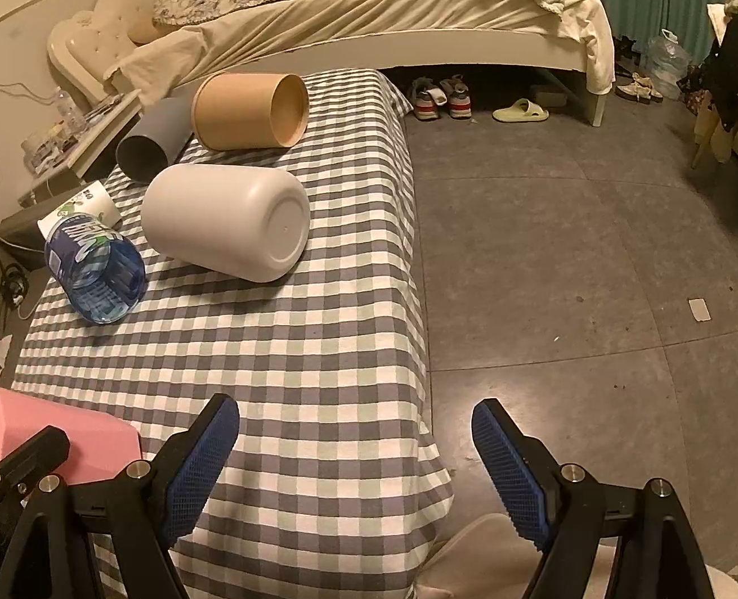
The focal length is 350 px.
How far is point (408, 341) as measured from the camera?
18.8 cm

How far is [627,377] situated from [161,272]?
2.786ft

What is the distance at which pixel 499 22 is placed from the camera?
827mm

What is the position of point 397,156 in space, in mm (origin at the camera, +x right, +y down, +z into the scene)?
(27, -134, 304)

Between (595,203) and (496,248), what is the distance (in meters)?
0.415

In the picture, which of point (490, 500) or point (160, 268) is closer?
point (160, 268)

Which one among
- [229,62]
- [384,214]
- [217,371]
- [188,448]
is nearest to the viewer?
[188,448]

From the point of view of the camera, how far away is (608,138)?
1059 millimetres

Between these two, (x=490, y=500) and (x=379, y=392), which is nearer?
(x=379, y=392)

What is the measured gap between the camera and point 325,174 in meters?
0.269

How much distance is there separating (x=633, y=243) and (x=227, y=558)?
1.099m

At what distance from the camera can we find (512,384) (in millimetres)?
652

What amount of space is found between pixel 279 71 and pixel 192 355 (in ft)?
3.846

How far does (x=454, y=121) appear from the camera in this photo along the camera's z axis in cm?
118.0

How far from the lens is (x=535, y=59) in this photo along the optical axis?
905mm

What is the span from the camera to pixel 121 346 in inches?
8.27

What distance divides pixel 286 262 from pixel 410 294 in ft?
0.263

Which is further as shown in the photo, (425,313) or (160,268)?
(425,313)

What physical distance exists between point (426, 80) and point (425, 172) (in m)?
0.470

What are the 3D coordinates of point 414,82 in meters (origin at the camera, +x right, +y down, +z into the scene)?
(0.183, -0.849, 1.164)

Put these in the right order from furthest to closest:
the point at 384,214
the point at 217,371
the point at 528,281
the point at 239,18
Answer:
1. the point at 239,18
2. the point at 528,281
3. the point at 384,214
4. the point at 217,371

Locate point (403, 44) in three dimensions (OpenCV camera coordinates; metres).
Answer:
(0.122, -0.848, 0.924)

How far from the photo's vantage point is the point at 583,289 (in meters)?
0.735
